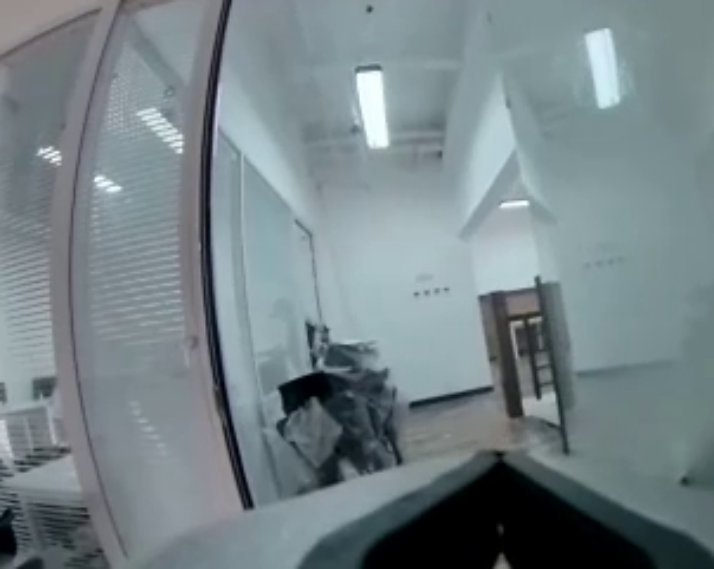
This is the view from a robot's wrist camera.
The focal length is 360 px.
1. Looking at this photo, what's the depth of the spot at pixel x=400, y=100? Report lengths in feet. Round it.
Approximately 11 feet
2. Which sits in front relative to the camera, the door at x=684, y=225 or the spot at pixel x=410, y=312?
The door at x=684, y=225
3. distance the spot at pixel x=514, y=29 and the door at x=684, y=225
Report lengths in feet. Round it.
Approximately 2 feet
4. Estimate how far from the lens the spot at pixel x=514, y=29 is. Report lengths in feet. Round it.
Approximately 2 feet
5. Tell me the distance from the viewpoint to the spot at pixel x=313, y=471. Report lengths in feet. Round it.
Approximately 6 feet
6. Find the distance between the spot at pixel x=400, y=100 and the spot at pixel x=410, y=312. Report lengths in feet. Round it.
Approximately 7 feet
